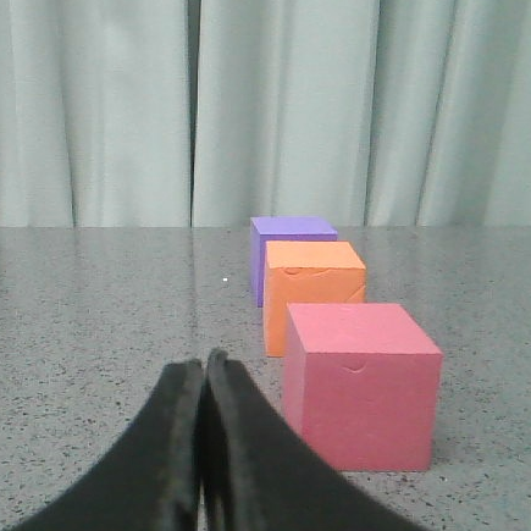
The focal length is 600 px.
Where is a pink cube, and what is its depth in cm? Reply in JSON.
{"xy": [360, 365], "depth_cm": 26.2}
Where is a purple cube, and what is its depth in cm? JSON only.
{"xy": [265, 227], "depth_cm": 48.3}
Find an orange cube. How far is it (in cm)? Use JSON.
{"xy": [316, 271], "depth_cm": 37.2}
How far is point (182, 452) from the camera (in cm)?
8.4
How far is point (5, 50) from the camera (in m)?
0.682
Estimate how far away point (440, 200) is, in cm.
72.8
